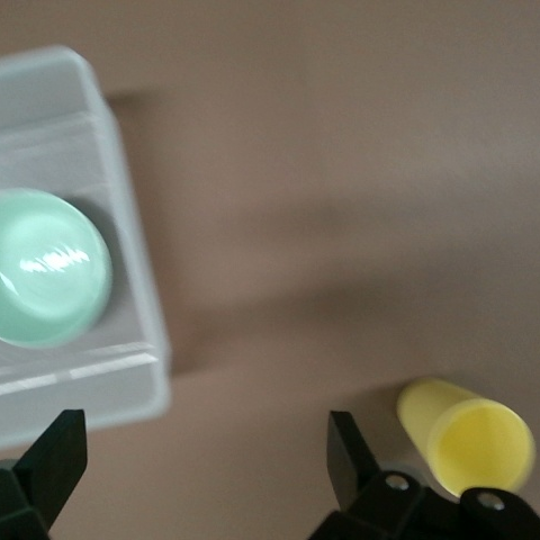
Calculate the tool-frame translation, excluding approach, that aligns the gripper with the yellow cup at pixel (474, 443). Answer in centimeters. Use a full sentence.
In the gripper frame, pointing the fingers straight at the yellow cup at pixel (474, 443) calls for a shift of 20.8 cm to the right and 9.4 cm down.
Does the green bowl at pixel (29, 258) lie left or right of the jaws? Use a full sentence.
For alignment with the green bowl at pixel (29, 258), the direction of travel is left.
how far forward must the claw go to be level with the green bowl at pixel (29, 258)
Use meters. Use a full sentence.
The gripper's remaining advance to be level with the green bowl at pixel (29, 258) is 0.219 m.
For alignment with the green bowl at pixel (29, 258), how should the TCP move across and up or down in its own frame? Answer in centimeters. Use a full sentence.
In the gripper frame, pointing the fingers straight at the green bowl at pixel (29, 258) calls for a shift of 16.8 cm to the left and 5.8 cm up.
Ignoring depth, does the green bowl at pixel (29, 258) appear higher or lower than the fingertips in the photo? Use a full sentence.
In the photo, the green bowl at pixel (29, 258) appears higher than the fingertips.
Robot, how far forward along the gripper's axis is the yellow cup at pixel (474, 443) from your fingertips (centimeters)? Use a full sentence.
The approach-axis offset between the TCP and the yellow cup at pixel (474, 443) is 18.5 cm.
